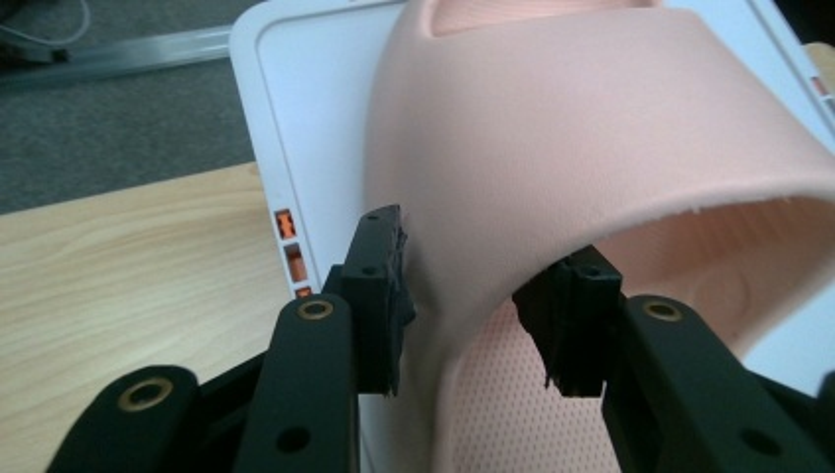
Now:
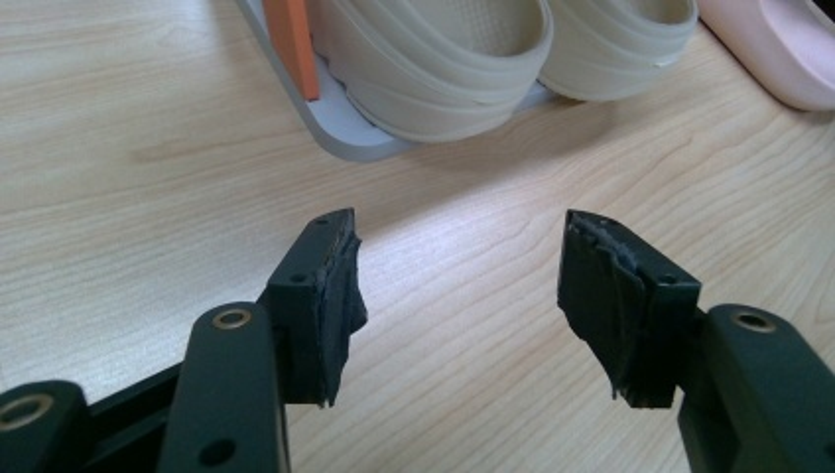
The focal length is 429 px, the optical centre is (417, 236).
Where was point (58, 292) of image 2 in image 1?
out of view
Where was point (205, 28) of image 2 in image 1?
hidden
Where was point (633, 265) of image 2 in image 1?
on the gripper
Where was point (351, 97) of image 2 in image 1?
out of view
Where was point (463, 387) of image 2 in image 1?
out of view
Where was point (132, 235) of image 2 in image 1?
out of view
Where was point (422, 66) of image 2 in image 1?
out of view
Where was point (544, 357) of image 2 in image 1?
out of view
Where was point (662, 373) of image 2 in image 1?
on the gripper
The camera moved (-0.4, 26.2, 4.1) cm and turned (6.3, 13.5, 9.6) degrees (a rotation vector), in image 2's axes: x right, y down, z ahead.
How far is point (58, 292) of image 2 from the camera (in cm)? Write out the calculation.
Match in image 1: out of view, so can't triangulate
Depth ≈ 14.1 cm
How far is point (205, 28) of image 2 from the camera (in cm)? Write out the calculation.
Match in image 1: hidden, so can't triangulate
Depth ≈ 20.4 cm
